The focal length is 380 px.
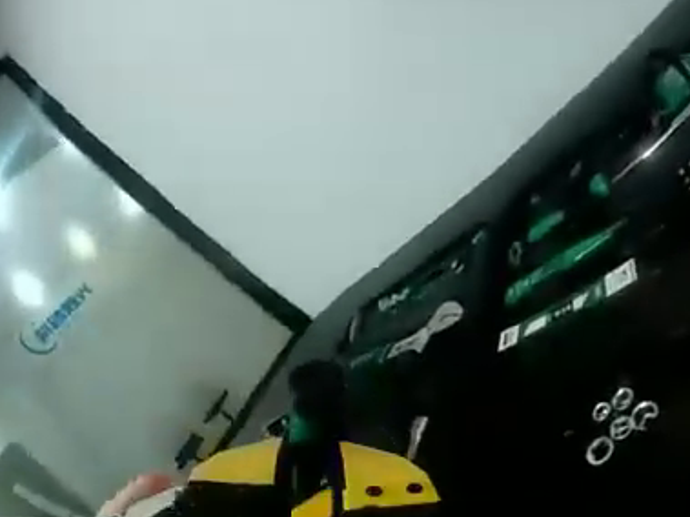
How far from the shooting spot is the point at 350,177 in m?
0.731

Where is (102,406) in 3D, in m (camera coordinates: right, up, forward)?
(-0.571, -0.355, 0.734)

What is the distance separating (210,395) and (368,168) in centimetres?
67.1

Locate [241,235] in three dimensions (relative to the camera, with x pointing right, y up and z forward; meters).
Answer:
(-0.273, 0.061, 0.989)

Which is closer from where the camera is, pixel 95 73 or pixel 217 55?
pixel 217 55

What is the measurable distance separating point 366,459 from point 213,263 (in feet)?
3.399

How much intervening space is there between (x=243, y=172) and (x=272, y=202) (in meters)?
0.098

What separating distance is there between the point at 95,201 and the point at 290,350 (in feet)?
2.368

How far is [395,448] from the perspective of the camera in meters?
0.232

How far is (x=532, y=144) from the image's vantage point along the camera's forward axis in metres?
0.490

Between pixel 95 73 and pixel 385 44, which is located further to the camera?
pixel 95 73

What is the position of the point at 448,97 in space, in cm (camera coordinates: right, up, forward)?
(16.5, 25.1, 55.0)

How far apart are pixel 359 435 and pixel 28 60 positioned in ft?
5.063

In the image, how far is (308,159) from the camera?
742 mm

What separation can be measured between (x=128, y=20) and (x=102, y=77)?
0.732ft

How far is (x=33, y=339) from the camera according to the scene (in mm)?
701

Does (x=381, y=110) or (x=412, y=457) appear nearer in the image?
(x=412, y=457)

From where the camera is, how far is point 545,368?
17.6 centimetres

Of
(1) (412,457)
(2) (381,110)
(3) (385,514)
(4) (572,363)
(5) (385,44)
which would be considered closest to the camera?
(3) (385,514)

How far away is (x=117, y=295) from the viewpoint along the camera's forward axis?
0.876m

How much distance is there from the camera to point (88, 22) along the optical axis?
698 mm

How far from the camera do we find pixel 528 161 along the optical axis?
455 millimetres

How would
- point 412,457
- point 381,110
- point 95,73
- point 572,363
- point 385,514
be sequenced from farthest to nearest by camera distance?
point 95,73
point 381,110
point 412,457
point 572,363
point 385,514
